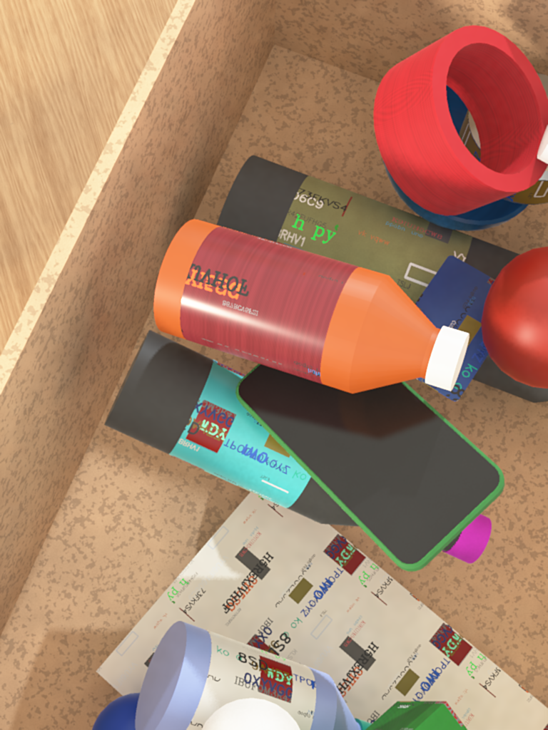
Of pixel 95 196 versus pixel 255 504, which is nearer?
pixel 95 196

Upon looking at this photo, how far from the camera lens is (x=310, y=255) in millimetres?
536

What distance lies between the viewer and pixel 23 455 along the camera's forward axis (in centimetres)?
57.6

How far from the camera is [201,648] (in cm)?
57.0

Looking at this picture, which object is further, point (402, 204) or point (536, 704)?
point (402, 204)

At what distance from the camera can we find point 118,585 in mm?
690

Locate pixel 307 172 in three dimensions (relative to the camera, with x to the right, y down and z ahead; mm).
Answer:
(25, -142, 776)

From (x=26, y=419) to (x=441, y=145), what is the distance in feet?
0.866

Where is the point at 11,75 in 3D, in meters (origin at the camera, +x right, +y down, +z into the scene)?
(-0.198, -0.218, 0.797)

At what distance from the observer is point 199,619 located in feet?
2.183

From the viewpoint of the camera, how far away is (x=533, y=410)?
729 mm

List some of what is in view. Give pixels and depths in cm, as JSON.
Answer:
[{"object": "phone", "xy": [379, 459], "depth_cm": 54.2}]

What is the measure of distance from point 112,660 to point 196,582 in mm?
70

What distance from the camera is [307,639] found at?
0.663 metres

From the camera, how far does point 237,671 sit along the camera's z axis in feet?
1.875

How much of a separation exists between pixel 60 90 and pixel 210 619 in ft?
1.335

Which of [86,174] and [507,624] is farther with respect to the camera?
[86,174]

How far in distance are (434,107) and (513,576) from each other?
31.6 centimetres
